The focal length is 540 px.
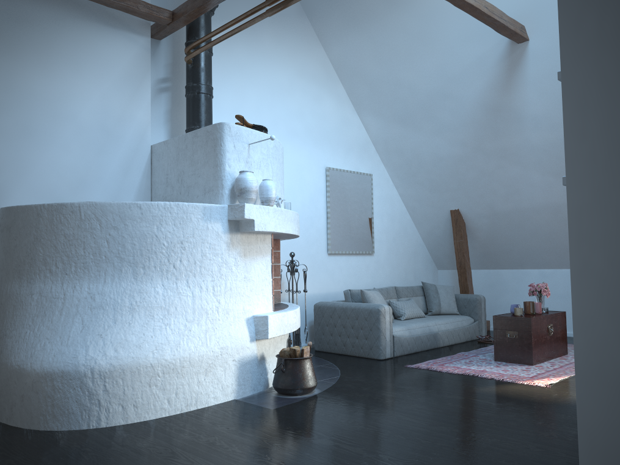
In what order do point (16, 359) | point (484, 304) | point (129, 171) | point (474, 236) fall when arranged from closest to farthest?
1. point (16, 359)
2. point (129, 171)
3. point (484, 304)
4. point (474, 236)

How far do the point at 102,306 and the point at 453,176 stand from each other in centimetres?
536

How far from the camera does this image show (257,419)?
3802 mm

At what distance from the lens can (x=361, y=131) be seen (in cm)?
801

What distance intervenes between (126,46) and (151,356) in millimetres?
3133

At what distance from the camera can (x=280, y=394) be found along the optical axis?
14.9 ft

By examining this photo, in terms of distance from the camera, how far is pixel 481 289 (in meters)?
8.64

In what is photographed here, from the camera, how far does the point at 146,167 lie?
5.38m

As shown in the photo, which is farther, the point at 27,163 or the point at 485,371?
the point at 485,371

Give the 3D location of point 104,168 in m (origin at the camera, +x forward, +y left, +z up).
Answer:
(5.08, 1.93, 0.60)

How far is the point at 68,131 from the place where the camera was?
487cm

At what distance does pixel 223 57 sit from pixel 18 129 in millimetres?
2568

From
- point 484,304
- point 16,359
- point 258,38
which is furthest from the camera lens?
point 484,304

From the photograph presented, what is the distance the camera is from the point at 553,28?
574 cm

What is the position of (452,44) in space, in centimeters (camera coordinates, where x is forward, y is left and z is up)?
(647, -171, 224)

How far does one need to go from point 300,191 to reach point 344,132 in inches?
50.7

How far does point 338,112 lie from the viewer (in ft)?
25.2

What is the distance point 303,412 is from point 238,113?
3.78 metres

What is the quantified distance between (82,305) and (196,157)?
1.62 m

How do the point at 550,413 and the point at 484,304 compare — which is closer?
the point at 550,413

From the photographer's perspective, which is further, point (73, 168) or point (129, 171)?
point (129, 171)

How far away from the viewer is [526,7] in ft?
18.8

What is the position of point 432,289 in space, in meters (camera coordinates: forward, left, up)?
(7.66, -1.73, -0.81)
